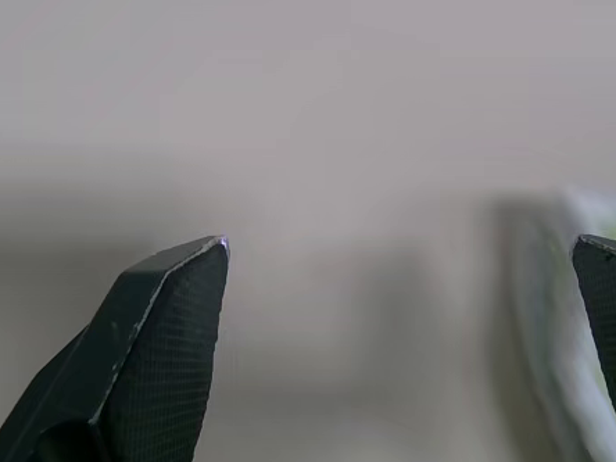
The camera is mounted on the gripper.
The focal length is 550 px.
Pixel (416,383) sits 13 cm from the camera.
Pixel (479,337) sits 14 cm from the camera.
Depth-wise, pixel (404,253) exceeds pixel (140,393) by 9 cm.
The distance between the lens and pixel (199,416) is 9 cm.
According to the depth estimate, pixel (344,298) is 14 cm from the camera.
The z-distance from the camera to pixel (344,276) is 14 cm.
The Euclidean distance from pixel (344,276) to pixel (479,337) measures 4 cm.
